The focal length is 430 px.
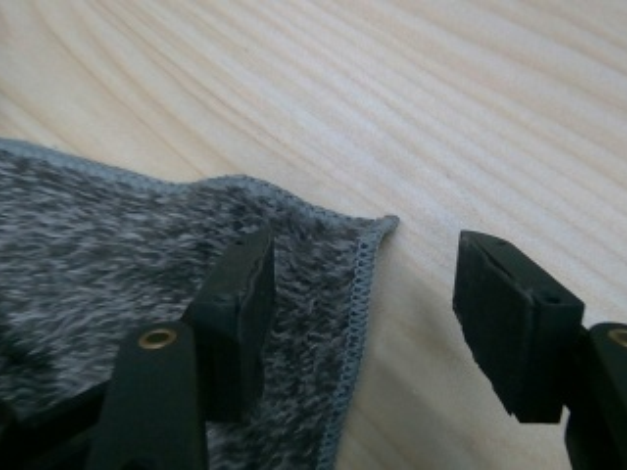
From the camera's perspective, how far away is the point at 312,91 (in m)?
0.144

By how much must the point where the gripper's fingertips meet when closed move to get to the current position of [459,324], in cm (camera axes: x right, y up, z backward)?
(2.8, -1.8, -0.5)

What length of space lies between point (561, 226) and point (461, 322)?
49 mm

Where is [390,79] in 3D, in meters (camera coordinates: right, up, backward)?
(0.026, 0.053, -0.143)

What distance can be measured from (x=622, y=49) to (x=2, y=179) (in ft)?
0.691

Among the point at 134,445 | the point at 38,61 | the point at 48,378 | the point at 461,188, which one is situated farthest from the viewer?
the point at 38,61

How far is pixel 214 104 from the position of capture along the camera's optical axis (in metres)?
0.145

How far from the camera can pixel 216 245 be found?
4.34 inches

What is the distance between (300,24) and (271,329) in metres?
0.111

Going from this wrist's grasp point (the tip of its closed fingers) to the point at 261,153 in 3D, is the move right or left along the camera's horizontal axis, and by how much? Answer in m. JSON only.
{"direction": "left", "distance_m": 0.029}

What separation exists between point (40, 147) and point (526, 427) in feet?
0.549

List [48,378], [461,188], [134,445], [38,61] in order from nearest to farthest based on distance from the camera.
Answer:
[134,445], [48,378], [461,188], [38,61]

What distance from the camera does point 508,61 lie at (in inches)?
5.60

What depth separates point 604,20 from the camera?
145mm

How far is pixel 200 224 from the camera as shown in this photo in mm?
112

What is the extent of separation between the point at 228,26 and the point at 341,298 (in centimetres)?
10.9

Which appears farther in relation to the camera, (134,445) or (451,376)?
(451,376)

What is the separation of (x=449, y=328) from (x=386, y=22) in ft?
0.353

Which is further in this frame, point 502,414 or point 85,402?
point 502,414

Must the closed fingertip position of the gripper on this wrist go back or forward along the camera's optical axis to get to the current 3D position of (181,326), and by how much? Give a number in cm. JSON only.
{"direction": "back", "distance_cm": 4.1}

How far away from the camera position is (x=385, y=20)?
151 mm

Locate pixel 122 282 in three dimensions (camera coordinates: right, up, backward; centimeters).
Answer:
(-4.9, -1.2, -11.0)

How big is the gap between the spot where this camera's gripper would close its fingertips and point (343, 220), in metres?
0.017

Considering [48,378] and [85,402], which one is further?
[48,378]

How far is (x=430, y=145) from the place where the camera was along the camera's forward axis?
13.4 centimetres

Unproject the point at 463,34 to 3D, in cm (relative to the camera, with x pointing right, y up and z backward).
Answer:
(5.3, 7.1, -14.7)

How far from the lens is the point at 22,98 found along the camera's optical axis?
0.493ft
